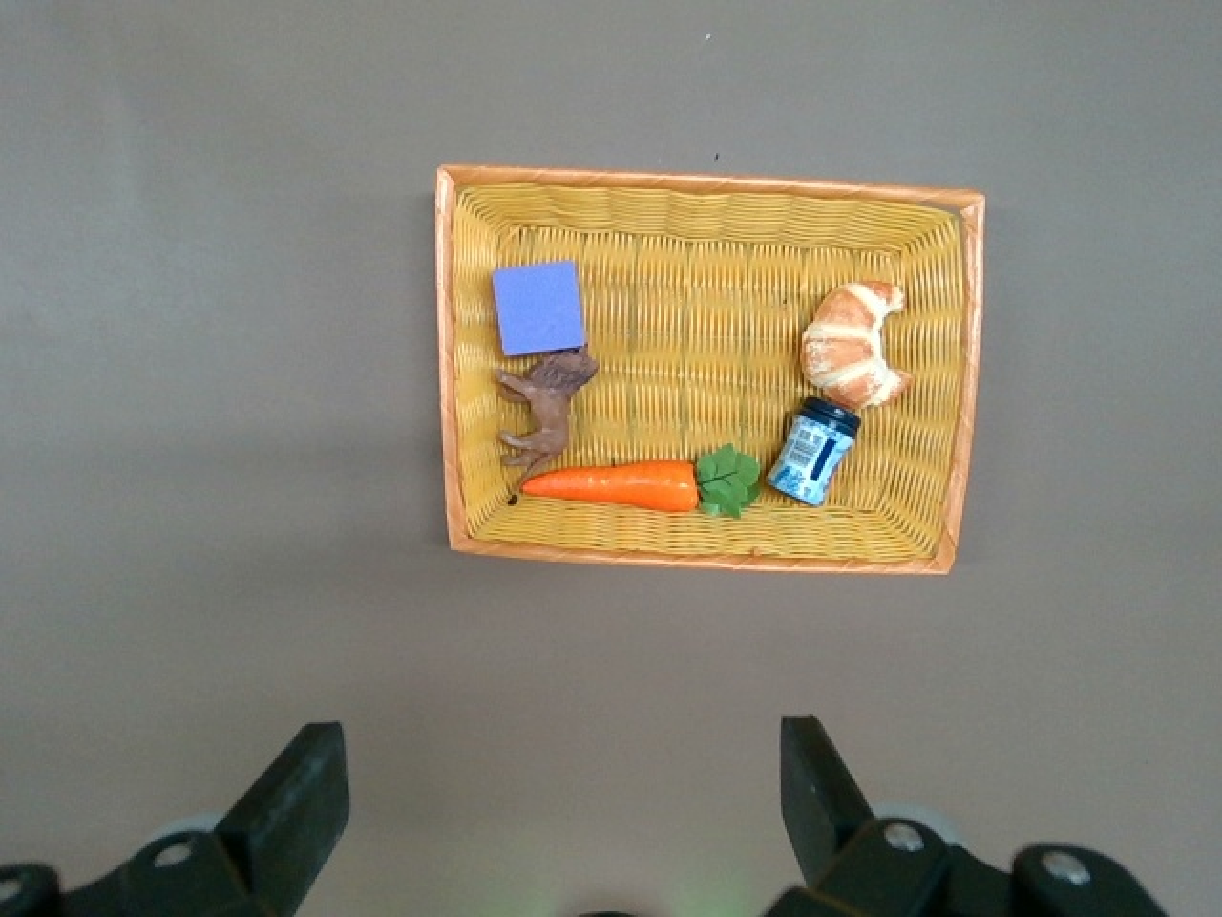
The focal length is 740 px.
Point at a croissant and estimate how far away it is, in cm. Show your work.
Pixel: (842, 342)
Endpoints: (848, 283), (859, 407)
Size in pixels = √((859 - 848)² + (407 - 283)²) = 124 px
Physical size ≈ 9.5 cm
Distance = focal length · physical size / size in pixels = 740 · 9.5 / 124 = 56.7 cm
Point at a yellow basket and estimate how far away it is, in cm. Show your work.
Pixel: (707, 272)
Endpoints: (439, 360), (977, 383)
Size in pixels = √((977 - 439)² + (383 - 360)²) = 538 px
Physical size ≈ 39.7 cm
Distance = focal length · physical size / size in pixels = 740 · 39.7 / 538 = 54.6 cm
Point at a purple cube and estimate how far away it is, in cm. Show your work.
Pixel: (537, 295)
Endpoints: (533, 264), (544, 349)
Size in pixels = √((544 - 533)² + (349 - 264)²) = 86 px
Physical size ≈ 6.1 cm
Distance = focal length · physical size / size in pixels = 740 · 6.1 / 86 = 52.5 cm
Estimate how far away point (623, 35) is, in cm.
56.4
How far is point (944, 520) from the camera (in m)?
0.573
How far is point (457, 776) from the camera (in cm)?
66.0
